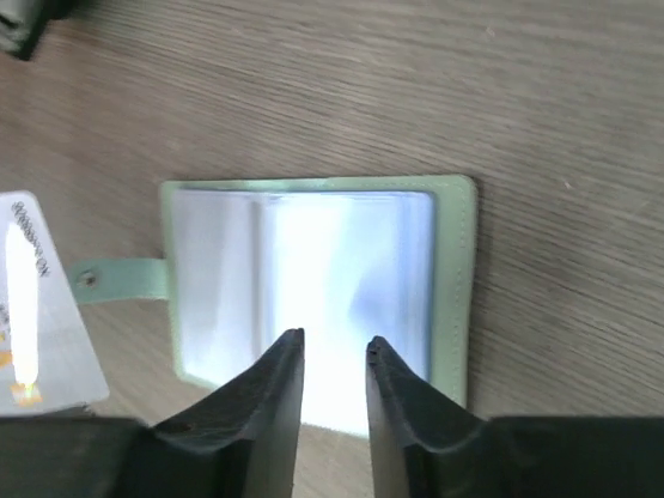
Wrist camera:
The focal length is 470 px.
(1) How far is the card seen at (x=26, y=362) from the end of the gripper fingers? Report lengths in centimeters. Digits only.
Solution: 10.7
